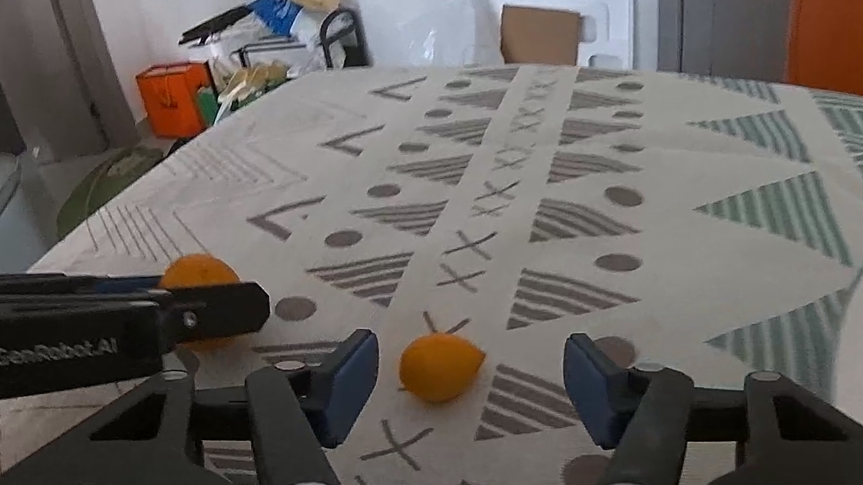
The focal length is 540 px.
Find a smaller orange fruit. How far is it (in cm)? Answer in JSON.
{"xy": [441, 369], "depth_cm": 17.0}
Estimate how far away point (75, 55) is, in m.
2.087
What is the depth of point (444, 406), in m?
0.173
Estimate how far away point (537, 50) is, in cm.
155.7
